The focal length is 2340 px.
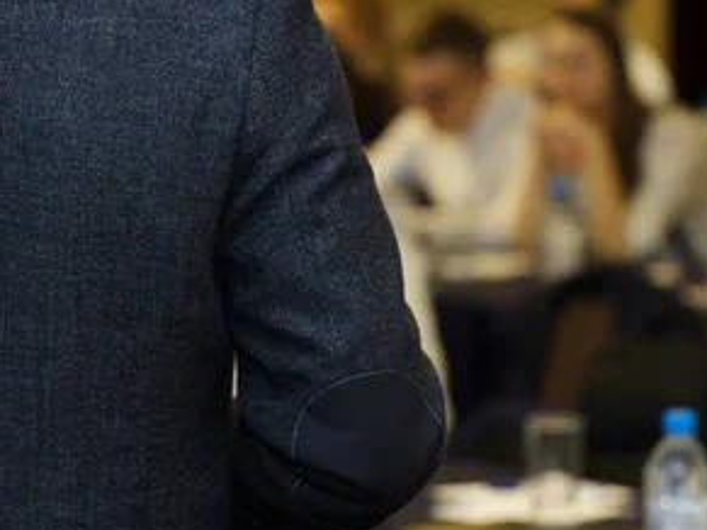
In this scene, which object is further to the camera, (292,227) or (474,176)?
(474,176)

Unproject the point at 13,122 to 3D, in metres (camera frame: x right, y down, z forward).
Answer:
(-0.23, -0.09, 1.55)

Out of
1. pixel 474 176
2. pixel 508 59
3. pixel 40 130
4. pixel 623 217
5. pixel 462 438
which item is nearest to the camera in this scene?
pixel 40 130

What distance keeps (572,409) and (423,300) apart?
36cm

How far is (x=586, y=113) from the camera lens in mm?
7434

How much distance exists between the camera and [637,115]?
24.6 feet

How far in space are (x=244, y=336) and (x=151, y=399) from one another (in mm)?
82

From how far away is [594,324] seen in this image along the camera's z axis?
490 centimetres

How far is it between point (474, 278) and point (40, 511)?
5.39 meters

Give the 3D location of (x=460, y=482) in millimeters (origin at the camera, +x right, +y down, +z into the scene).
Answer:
(165, 337, 3639)

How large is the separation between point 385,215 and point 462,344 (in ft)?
15.8

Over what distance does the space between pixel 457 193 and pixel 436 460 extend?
660 centimetres

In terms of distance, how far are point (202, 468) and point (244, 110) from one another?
10.3 inches

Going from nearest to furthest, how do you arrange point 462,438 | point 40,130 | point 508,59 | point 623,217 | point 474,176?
1. point 40,130
2. point 462,438
3. point 623,217
4. point 474,176
5. point 508,59

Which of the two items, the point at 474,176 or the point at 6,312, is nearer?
the point at 6,312

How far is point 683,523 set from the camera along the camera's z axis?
269cm

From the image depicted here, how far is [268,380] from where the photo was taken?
1644 millimetres

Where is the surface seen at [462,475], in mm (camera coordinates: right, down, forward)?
(173, 332, 3715)

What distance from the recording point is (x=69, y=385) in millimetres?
1566

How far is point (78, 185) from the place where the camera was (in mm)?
1551

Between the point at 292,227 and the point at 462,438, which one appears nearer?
the point at 292,227

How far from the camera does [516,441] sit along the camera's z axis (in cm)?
406

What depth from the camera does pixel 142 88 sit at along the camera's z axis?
157 centimetres
